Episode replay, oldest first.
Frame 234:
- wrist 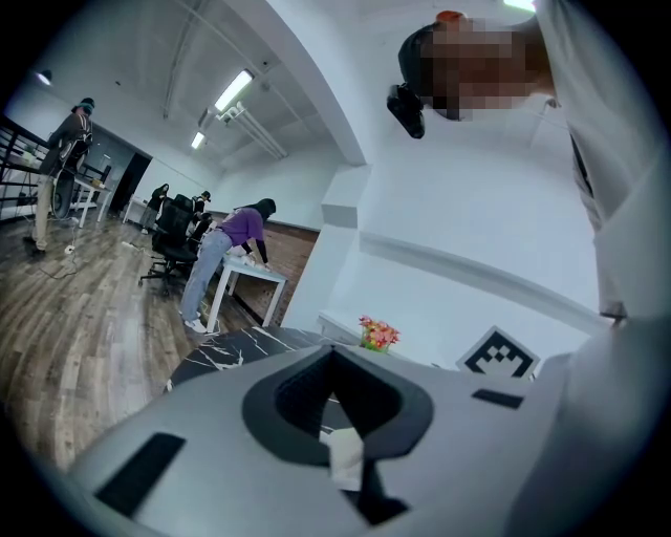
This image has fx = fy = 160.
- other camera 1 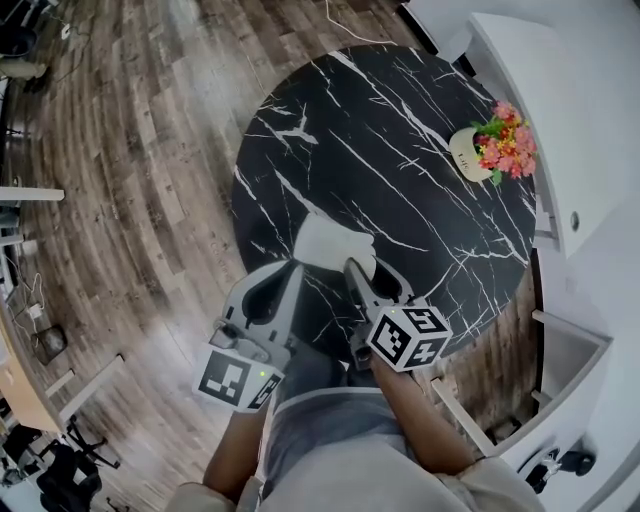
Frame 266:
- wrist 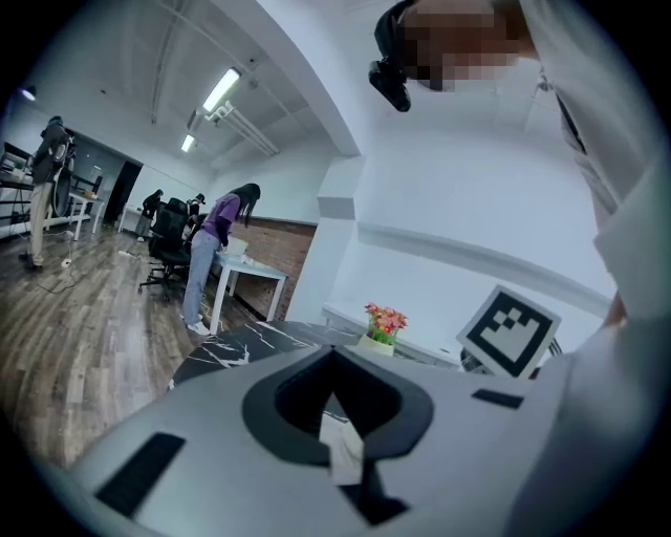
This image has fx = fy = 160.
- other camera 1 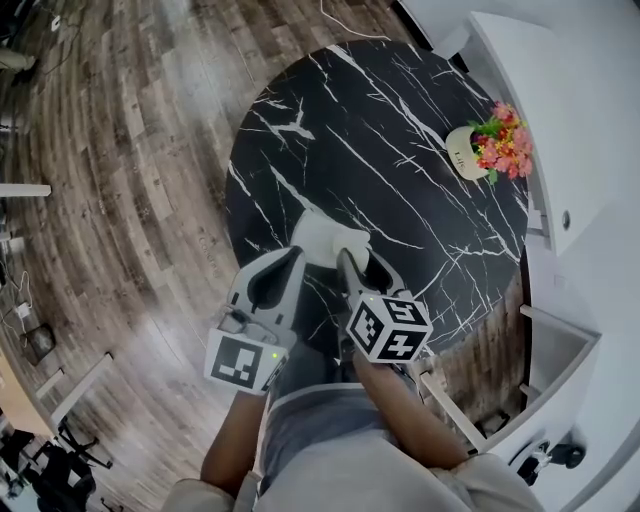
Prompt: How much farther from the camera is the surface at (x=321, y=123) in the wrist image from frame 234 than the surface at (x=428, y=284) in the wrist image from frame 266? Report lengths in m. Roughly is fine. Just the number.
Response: 0.7

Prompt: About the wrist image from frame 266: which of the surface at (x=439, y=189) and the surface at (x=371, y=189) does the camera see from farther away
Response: surface at (x=371, y=189)

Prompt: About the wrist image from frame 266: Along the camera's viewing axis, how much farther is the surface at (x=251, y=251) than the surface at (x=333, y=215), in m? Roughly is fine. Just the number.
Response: 0.9

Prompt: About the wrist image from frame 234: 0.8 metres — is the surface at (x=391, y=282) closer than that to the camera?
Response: No.

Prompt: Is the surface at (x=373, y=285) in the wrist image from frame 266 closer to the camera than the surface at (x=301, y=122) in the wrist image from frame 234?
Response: Yes.

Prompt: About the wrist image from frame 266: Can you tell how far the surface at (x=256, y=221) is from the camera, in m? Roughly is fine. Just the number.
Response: 2.5

